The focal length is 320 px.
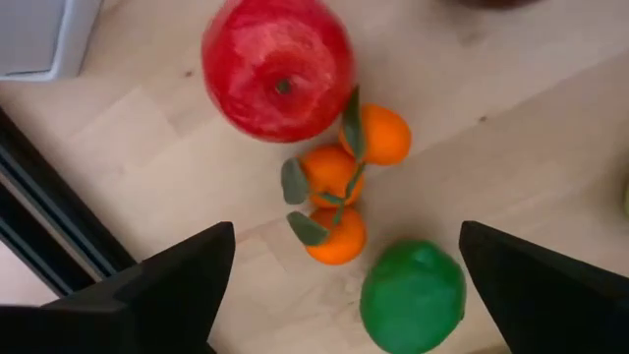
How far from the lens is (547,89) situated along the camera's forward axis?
7.62 inches

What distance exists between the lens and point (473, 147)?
212mm

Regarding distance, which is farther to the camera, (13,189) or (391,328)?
(13,189)

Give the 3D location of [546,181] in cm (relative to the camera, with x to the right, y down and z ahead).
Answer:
(15.6, 0.1, 21.4)

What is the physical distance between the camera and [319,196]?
7.96 inches

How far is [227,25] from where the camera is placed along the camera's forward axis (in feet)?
0.45

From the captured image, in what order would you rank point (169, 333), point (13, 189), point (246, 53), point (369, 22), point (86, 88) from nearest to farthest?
point (169, 333) → point (246, 53) → point (369, 22) → point (86, 88) → point (13, 189)

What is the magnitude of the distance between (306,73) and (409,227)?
5.86 inches

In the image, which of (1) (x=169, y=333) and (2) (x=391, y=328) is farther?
(2) (x=391, y=328)

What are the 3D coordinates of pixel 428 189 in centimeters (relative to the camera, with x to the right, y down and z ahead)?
(7.9, 0.7, 22.6)

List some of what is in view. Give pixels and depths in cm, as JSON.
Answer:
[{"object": "red apple", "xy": [277, 69], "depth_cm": 13.6}]

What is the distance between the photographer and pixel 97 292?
6.0 centimetres

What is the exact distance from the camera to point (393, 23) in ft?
0.62

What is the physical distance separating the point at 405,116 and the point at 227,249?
0.15m

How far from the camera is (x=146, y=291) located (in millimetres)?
61

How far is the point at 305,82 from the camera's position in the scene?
0.14 metres

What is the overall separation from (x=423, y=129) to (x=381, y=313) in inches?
4.82

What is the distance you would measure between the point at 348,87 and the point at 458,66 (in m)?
0.08
